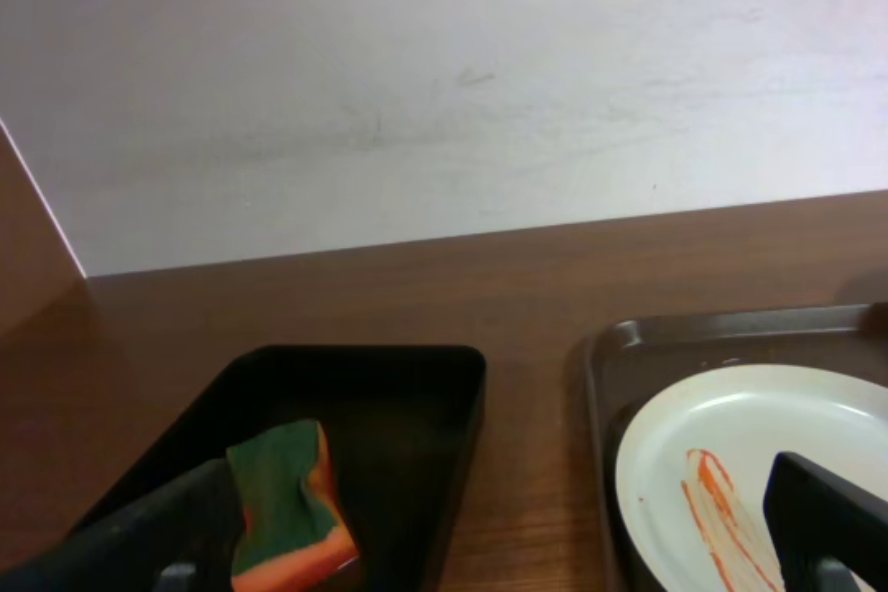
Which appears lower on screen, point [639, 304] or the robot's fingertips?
In the picture, the robot's fingertips appear lower than point [639, 304].

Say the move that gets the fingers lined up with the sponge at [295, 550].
10.1 cm to the left and 14.9 cm down to line up with the sponge at [295, 550].

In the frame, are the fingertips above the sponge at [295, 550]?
Yes.

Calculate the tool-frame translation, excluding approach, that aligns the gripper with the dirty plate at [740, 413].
The in-plane displacement from the gripper axis to the dirty plate at [740, 413] amounts to 14.3 cm to the right and 13.4 cm down.

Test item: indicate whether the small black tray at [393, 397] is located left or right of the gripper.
Left!

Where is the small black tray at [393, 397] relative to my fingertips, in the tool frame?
The TCP reaches the small black tray at [393, 397] after a tool-frame translation of 8.2 cm to the left, 16.2 cm down and 24.3 cm forward.

